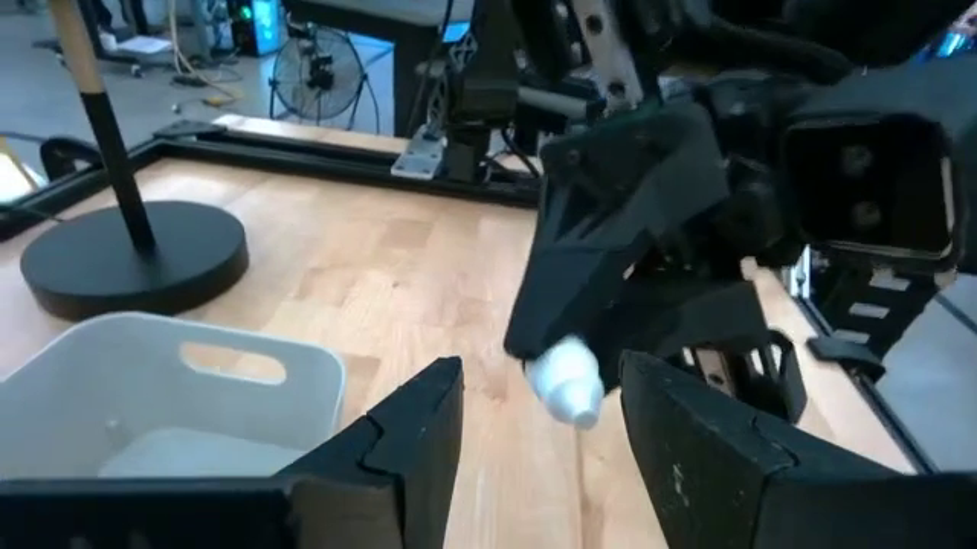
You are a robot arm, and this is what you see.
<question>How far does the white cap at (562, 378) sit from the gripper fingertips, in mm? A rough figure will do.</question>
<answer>17 mm</answer>
